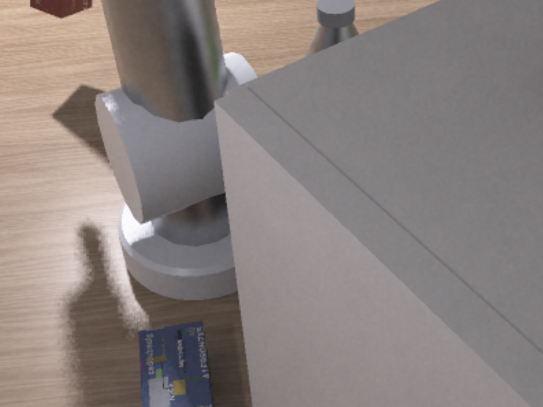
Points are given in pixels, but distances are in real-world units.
* **the spot at 249,367 ↔ the spot at 155,210 distance:** 20.0 centimetres
* **the spot at 234,8 depth value:** 104.3 centimetres
* **far object the spot at 101,166 vs the spot at 155,210:** the spot at 101,166
* **which nearer the spot at 112,198 or the spot at 323,180:** the spot at 323,180
* **which nearer the spot at 395,103 or the spot at 249,367:** the spot at 395,103
* **range the spot at 112,198 to the spot at 234,8:** 32.3 centimetres
